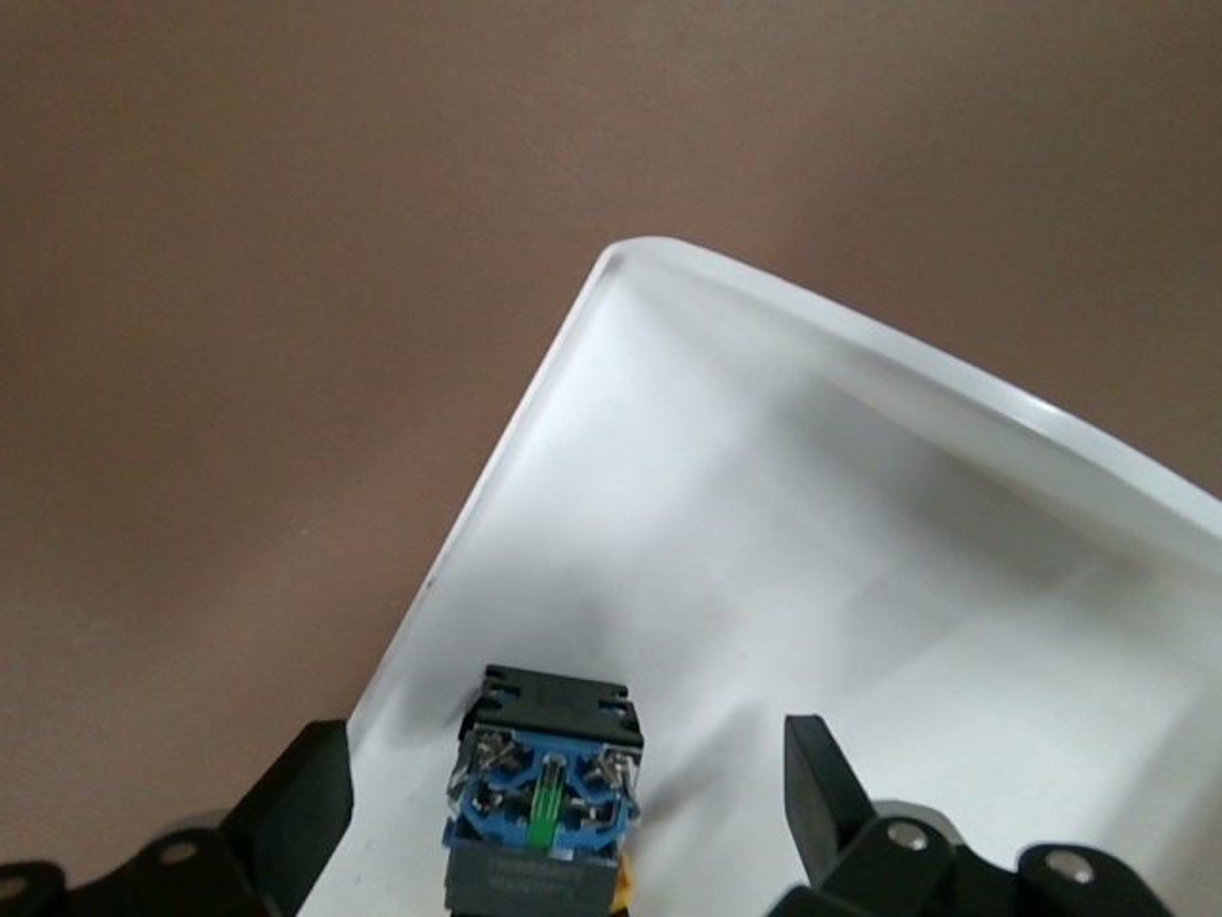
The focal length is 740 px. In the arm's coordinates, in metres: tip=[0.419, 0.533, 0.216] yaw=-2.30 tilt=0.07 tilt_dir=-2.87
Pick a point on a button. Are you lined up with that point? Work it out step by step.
Button: at (545, 795)
Going straight down, the gripper lands at: (566, 730)
Offset right in the image ≈ -0.004 m
Offset up in the image ≈ -0.003 m
Image right, in the arm's axes = (cos(yaw), sin(yaw)) = (cos(-2.30), sin(-2.30)) = (-0.666, -0.746)
Image up, in the arm's axes = (-sin(yaw), cos(yaw)) = (0.746, -0.666)
Move = offset right × image right + offset up × image up = -0.004 × (-0.666, -0.746) + (-0.003) × (0.746, -0.666) = (0.000, 0.005) m
Target = tip + move = (0.419, 0.533) + (0.000, 0.005) = (0.419, 0.538) m
Length of the move = √(0.000² + 0.005²) = 0.005 m
Lined up (within 0.02 m)? 0.005 < 0.02, so yes
